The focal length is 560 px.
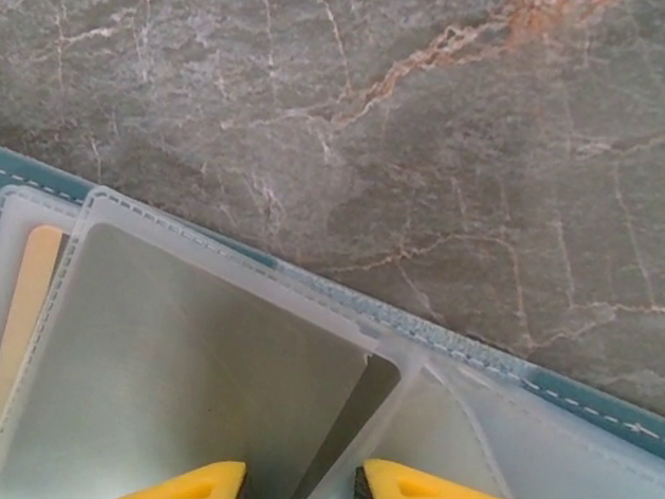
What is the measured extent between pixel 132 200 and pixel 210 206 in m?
0.014

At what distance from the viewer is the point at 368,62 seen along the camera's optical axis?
87 mm

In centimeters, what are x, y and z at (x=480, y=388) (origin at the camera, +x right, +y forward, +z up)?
(2.3, 8.7, -2.2)

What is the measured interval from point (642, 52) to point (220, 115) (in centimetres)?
6.2

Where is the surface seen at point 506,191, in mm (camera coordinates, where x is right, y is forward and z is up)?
(26, 86, 9)

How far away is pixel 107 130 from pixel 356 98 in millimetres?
43

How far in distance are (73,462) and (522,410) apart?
7.6 cm

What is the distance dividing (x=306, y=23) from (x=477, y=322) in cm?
5.3

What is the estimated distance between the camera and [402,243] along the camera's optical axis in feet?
0.292

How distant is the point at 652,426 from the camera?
0.086 m

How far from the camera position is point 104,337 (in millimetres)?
93

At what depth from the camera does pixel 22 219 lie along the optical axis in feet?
0.310

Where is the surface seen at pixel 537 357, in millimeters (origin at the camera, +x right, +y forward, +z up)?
(32, 88, -17)

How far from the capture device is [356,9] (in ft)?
0.282

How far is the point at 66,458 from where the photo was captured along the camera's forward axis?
0.312 feet

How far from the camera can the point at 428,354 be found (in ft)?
0.291

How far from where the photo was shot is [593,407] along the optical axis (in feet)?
0.285
